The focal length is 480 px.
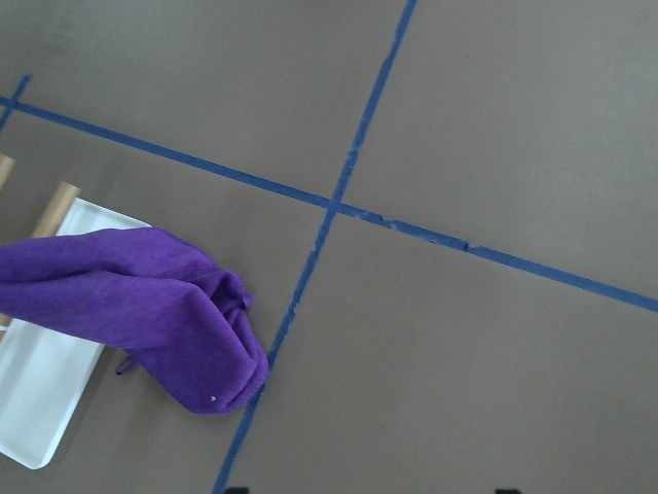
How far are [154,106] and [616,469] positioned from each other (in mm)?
544

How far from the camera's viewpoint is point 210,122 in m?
0.499

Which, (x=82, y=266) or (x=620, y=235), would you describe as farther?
(x=620, y=235)

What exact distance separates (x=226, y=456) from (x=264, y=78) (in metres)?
0.371

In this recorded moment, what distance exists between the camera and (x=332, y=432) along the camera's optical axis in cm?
40.5

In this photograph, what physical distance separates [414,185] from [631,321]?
8.42 inches

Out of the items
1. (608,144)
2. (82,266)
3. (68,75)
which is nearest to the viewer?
(82,266)

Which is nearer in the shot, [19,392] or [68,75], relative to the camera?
[19,392]

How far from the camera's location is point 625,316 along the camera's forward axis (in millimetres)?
391

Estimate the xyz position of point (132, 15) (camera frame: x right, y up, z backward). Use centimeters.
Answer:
(-23.1, 26.7, -55.2)

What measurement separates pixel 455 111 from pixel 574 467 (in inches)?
12.73

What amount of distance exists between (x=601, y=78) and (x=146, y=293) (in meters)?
0.452

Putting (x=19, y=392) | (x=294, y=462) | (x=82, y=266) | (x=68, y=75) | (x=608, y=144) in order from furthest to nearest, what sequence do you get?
1. (x=68, y=75)
2. (x=19, y=392)
3. (x=608, y=144)
4. (x=294, y=462)
5. (x=82, y=266)

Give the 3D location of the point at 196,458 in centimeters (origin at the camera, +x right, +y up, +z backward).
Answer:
(-11.7, -18.6, -41.6)

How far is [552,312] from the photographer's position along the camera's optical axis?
401 mm

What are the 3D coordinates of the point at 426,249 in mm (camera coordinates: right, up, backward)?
(87, -4, -431)

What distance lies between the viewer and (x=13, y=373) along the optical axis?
1.516 ft

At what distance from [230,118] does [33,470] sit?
0.385m

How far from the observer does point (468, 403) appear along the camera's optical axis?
1.291 ft

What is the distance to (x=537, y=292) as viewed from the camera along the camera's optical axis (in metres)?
0.406

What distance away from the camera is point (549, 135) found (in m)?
0.440

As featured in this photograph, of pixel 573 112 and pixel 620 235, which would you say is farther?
pixel 573 112

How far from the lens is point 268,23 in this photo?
52.0cm
